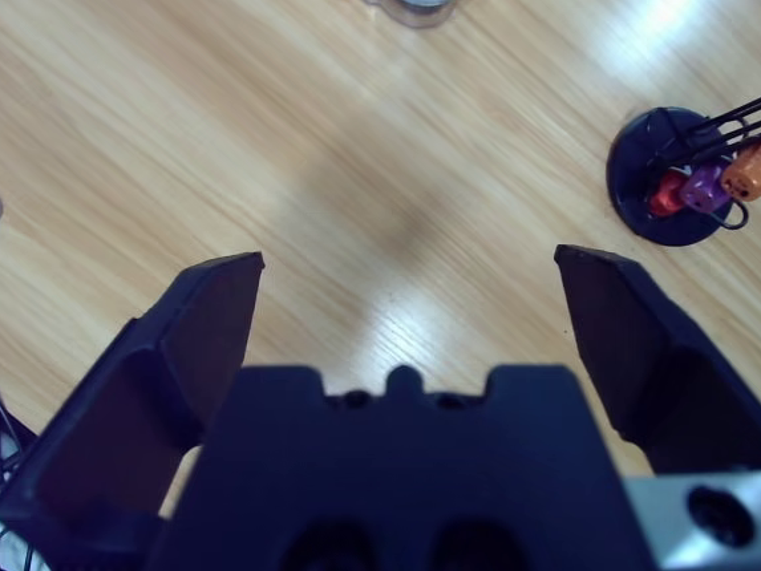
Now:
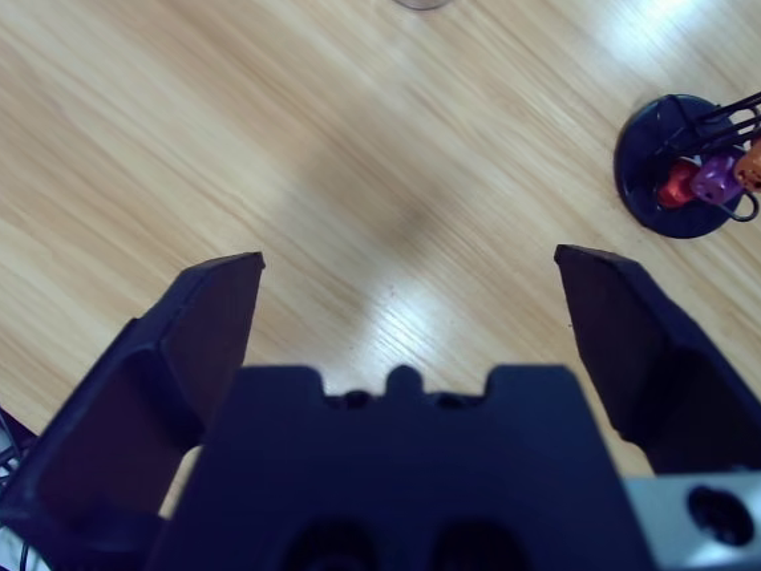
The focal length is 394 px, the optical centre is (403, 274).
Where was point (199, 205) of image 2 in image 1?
[205, 214]
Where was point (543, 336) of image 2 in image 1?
[540, 342]
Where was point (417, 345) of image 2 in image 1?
[416, 351]
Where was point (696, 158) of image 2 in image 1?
[686, 168]
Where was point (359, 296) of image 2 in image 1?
[359, 303]
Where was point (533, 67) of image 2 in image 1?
[527, 81]
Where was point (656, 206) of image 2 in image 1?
[648, 215]
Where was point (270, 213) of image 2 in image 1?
[273, 222]
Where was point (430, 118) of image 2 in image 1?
[429, 131]
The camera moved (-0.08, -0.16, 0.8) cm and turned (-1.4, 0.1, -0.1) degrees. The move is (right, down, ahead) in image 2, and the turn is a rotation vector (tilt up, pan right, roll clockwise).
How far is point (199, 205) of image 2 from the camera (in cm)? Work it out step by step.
Match in image 1: (205, 214)
Lens distortion: small
Corrected for the turn = (205, 214) rotated by (1.4, -0.1, 0.1) degrees = (203, 204)
Disparity in x = 203 - 199 = 4 px, too small to triangulate
Depth by eye ~ 27.2 cm
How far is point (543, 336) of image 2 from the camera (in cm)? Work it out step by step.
Match in image 1: (540, 342)
Lens distortion: small
Corrected for the turn = (540, 342) rotated by (1.4, -0.1, 0.1) degrees = (539, 332)
Disparity in x = 539 - 543 = -4 px, too small to triangulate
Depth by eye ~ 30.2 cm
